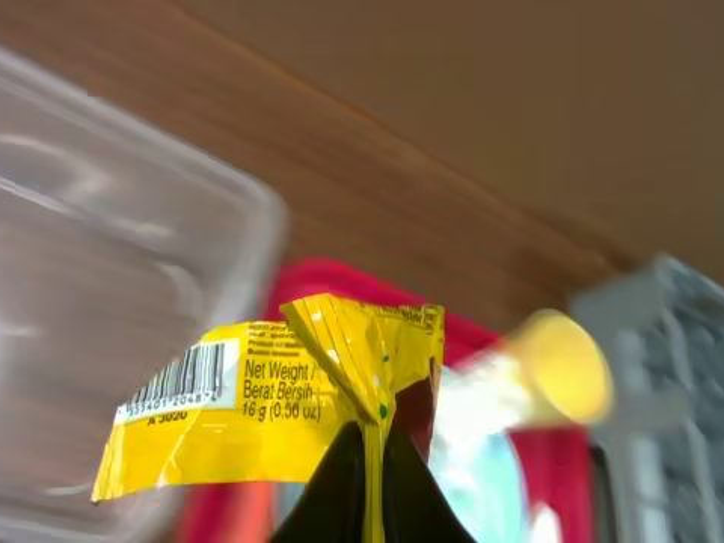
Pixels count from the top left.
### Now find how far the barcode located at (177, 383) is from the yellow wrapper located at (272, 400). (in inches)
My estimate is 1.0 inches.

### Now find how far the point at (379, 82) is from the point at (64, 382). (in inches)
My estimate is 13.7 inches.

### Now find how far the point at (49, 83) is from the point at (515, 408). (in inches)
My estimate is 13.0 inches.

### Now find how far the point at (98, 436) is from the point at (567, 44). (in inches)
My estimate is 17.2 inches.

